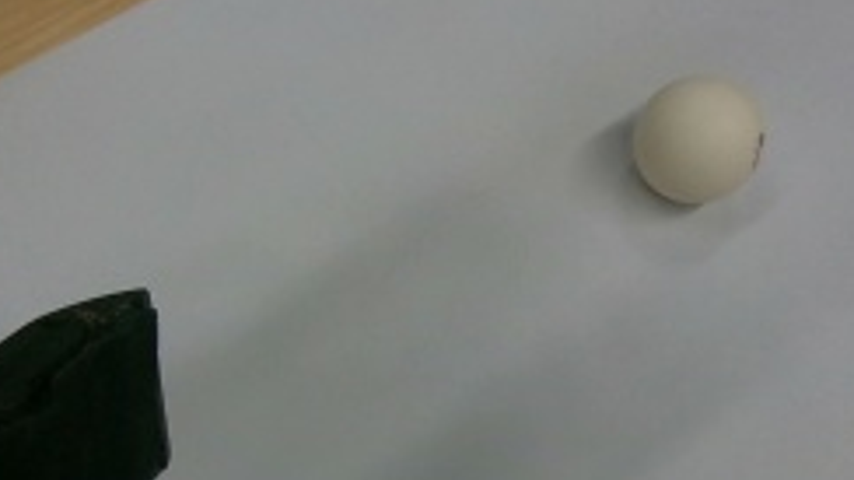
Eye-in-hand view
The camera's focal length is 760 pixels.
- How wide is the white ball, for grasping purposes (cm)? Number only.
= 4.0
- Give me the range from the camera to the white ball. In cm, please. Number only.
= 22.7
